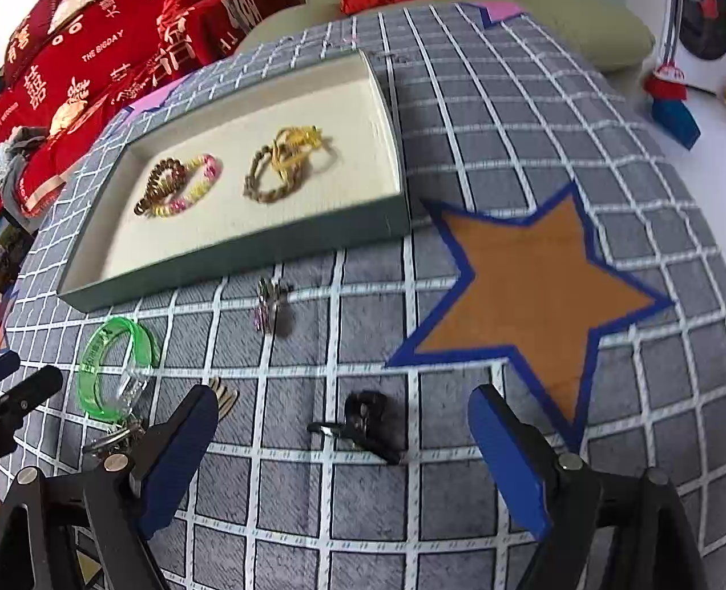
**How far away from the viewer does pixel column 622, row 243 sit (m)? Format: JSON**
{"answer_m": 0.162}

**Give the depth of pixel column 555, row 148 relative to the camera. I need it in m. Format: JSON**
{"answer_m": 0.206}

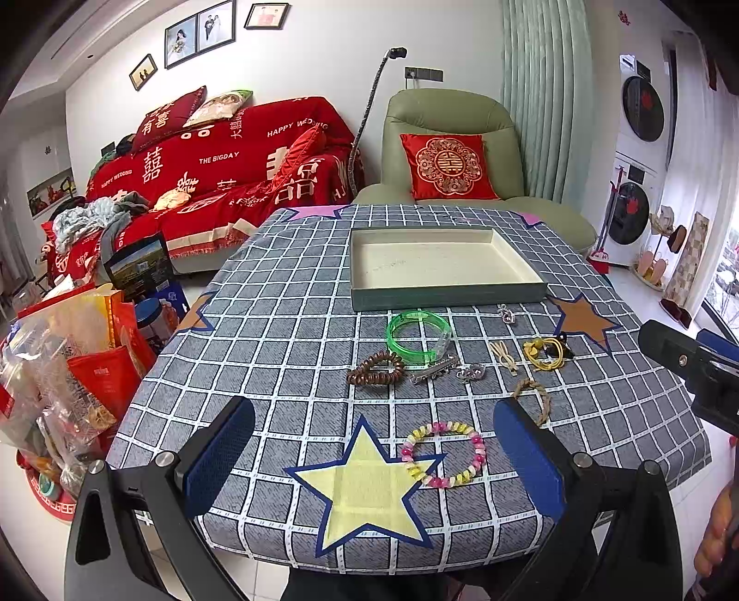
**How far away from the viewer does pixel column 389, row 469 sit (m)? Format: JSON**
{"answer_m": 0.209}

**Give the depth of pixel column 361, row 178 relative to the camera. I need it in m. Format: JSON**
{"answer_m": 1.629}

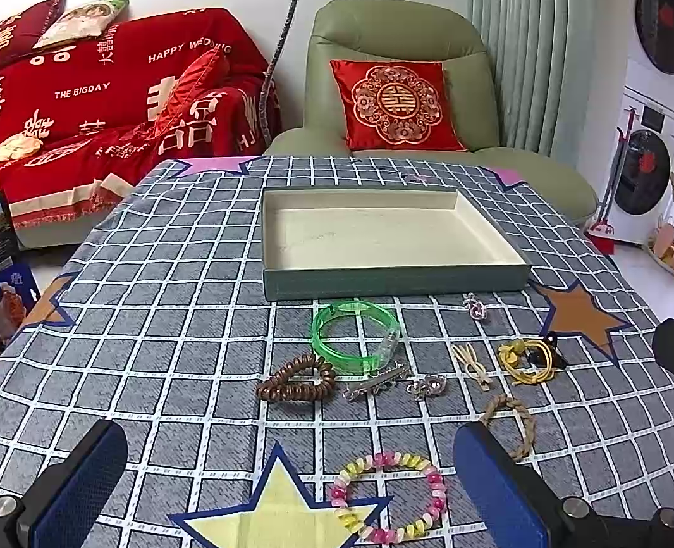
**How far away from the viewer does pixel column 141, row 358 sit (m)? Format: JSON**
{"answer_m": 0.289}

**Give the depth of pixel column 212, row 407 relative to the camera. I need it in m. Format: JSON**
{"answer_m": 0.259}

